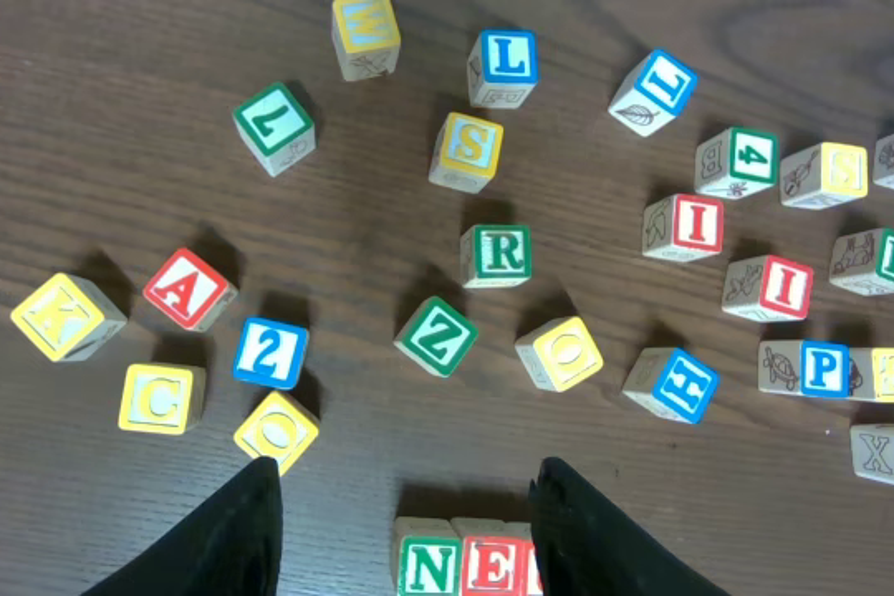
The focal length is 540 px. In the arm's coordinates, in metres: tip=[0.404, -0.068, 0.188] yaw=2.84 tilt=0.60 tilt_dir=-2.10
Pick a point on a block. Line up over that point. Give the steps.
Block: at (70, 320)
Where the gripper would land: (342, 407)
Gap right in the image ≈ -0.126 m
Gap up in the image ≈ 0.040 m
Image right, in the arm's axes = (cos(yaw), sin(yaw)) = (cos(2.84), sin(2.84)) = (-0.955, 0.297)
Image up, in the arm's axes = (-sin(yaw), cos(yaw)) = (-0.297, -0.955)
Move = gap right * image right + gap up * image up = -0.126 * (-0.955, 0.297) + 0.040 * (-0.297, -0.955) = (0.108, -0.076) m
New position = tip + move = (0.404, -0.068) + (0.108, -0.076) = (0.512, -0.144) m
Length of the move = sqrt(0.108^2 + (-0.076)^2) = 0.132 m
Already lined up (within 0.02 m)? 0.132 >= 0.02, so no
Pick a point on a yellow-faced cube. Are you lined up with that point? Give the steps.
Yellow-faced cube: at (275, 436)
Where the gripper would land: (342, 407)
Gap right in the image ≈ -0.032 m
Gap up in the image ≈ -0.011 m
Image right, in the arm's axes = (cos(yaw), sin(yaw)) = (cos(2.84), sin(2.84)) = (-0.955, 0.297)
Image up, in the arm's axes = (-sin(yaw), cos(yaw)) = (-0.297, -0.955)
Move = gap right * image right + gap up * image up = -0.032 * (-0.955, 0.297) + (-0.011) * (-0.297, -0.955) = (0.034, 0.001) m
New position = tip + move = (0.404, -0.068) + (0.034, 0.001) = (0.438, -0.067) m
Length of the move = sqrt(0.034^2 + 0.001^2) = 0.034 m
Lined up (within 0.02 m)? 0.034 >= 0.02, so no
